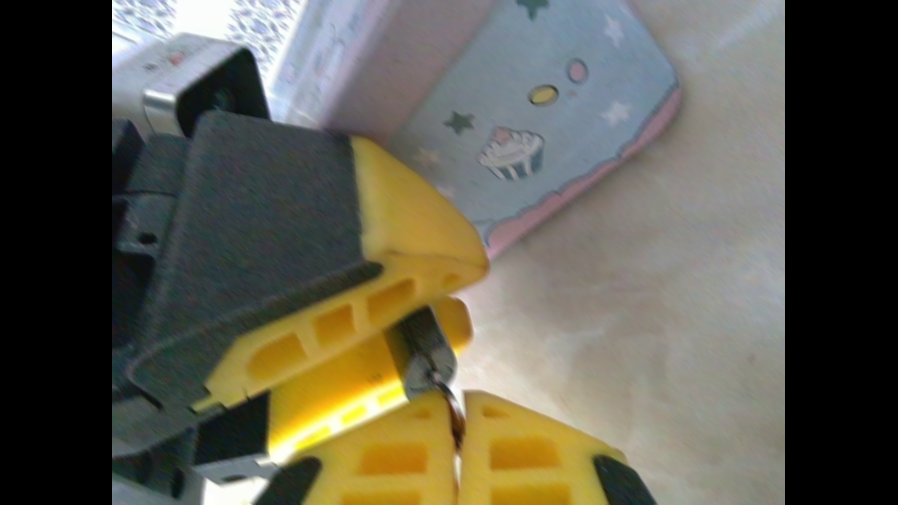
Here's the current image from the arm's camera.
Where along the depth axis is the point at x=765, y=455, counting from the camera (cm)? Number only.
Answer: 8
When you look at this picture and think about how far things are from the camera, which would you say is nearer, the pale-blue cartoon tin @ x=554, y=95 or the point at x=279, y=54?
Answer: pale-blue cartoon tin @ x=554, y=95
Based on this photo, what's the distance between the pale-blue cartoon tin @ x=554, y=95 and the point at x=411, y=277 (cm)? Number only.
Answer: 5
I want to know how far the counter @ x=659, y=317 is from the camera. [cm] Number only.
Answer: 10
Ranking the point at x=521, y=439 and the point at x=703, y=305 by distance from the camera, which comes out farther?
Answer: point at x=703, y=305
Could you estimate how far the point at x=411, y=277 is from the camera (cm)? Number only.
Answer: 8
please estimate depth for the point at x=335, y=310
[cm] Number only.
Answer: 8
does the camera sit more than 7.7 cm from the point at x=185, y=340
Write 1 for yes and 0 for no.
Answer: 0
